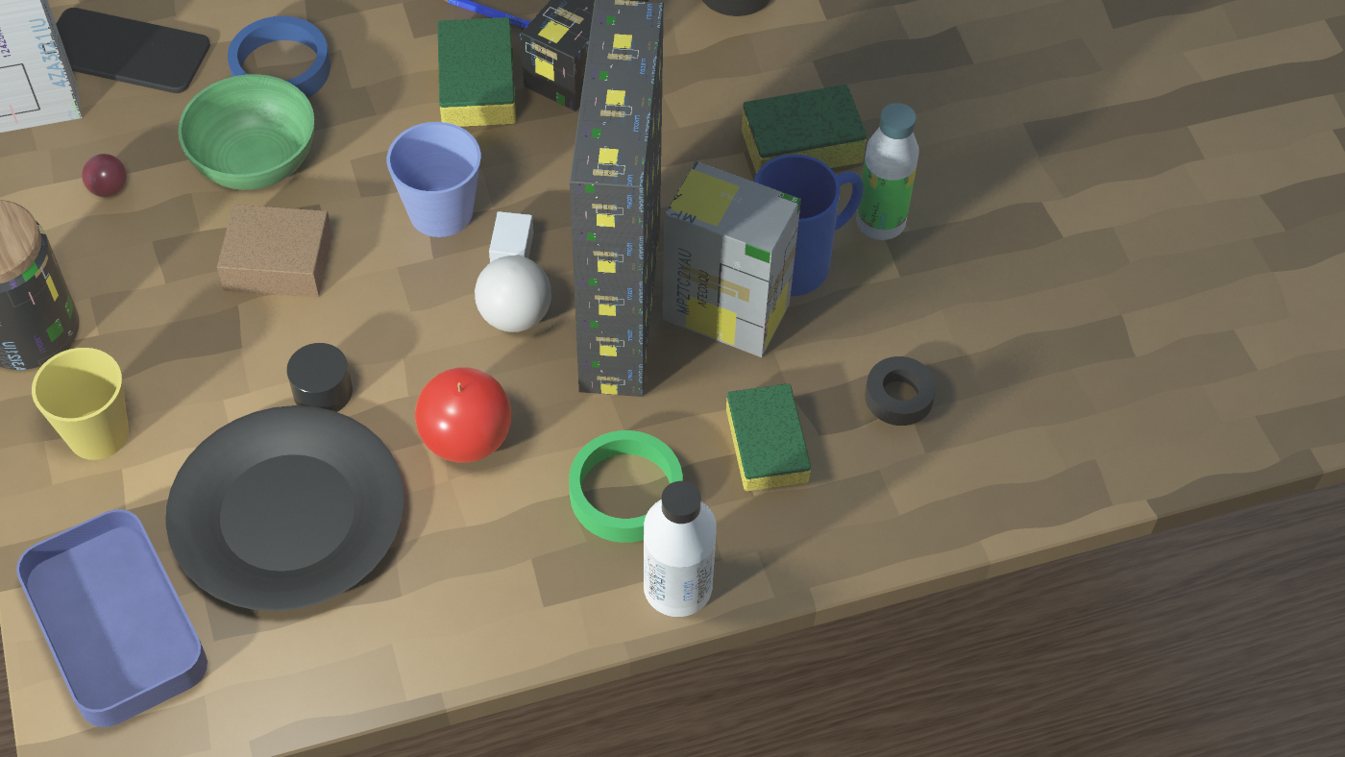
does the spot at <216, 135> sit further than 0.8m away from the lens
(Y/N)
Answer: Y
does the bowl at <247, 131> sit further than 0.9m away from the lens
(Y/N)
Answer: Y
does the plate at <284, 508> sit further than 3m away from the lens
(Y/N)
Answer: N
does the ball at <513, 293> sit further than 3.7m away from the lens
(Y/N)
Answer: N
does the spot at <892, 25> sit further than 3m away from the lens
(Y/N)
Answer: N
